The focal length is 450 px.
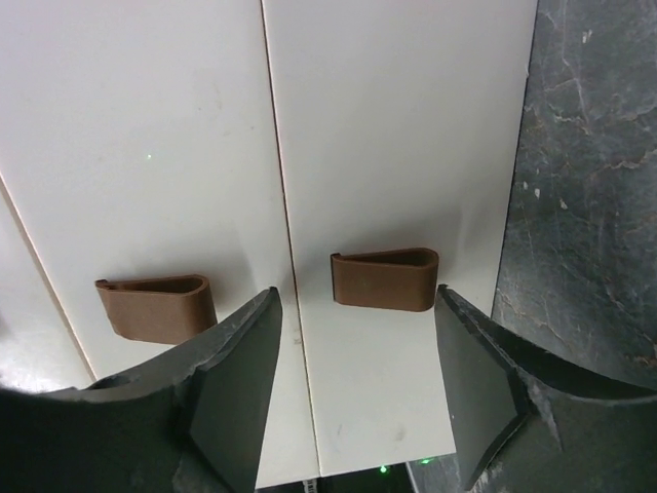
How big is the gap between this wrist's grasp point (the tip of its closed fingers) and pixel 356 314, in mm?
18

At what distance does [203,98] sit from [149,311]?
68mm

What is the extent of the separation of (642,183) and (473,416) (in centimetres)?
6.2

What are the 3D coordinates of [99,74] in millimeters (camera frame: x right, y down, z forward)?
(-58, -44, 117)

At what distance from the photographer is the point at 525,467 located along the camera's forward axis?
0.067 meters

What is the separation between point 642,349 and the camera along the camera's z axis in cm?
9.4

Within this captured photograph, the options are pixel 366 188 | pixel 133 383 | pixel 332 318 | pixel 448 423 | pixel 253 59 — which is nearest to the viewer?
pixel 133 383

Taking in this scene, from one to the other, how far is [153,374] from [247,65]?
8.1 centimetres

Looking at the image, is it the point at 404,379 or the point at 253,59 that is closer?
the point at 253,59

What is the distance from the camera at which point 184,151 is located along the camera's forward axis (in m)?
0.129

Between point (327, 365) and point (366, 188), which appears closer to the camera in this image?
point (366, 188)

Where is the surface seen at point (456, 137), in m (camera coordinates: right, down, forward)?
(0.040, -0.034, 0.135)

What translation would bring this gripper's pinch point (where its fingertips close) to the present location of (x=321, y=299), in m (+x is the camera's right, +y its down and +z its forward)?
(-0.012, 0.002, 0.011)

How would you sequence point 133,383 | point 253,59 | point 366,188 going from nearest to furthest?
point 133,383 → point 253,59 → point 366,188

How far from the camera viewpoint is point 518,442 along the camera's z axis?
2.71 inches

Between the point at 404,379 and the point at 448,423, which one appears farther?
the point at 448,423

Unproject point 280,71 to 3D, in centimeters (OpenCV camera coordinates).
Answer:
(-1.3, -4.7, 12.1)

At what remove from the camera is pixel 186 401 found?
72 mm

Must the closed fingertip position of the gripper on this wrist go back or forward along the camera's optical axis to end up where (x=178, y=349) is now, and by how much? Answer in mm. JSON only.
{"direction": "back", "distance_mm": 53}

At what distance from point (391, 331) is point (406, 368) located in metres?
0.023

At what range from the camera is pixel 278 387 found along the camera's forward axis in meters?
0.180

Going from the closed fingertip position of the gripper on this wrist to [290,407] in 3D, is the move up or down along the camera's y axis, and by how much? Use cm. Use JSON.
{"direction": "down", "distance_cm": 5.0}

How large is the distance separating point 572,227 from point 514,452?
0.068m

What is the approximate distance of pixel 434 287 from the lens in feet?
0.501

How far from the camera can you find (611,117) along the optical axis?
0.314 ft

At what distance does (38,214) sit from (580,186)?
0.150 m

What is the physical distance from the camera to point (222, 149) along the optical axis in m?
0.130
